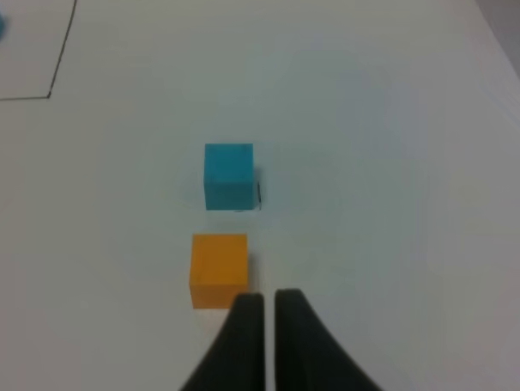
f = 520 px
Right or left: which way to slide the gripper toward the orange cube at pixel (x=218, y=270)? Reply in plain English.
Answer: Left, I think.
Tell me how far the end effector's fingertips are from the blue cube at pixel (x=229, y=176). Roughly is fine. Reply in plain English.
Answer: Estimated at 30 centimetres.
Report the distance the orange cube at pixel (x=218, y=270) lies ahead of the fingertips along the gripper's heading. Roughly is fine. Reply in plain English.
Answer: Roughly 22 centimetres.
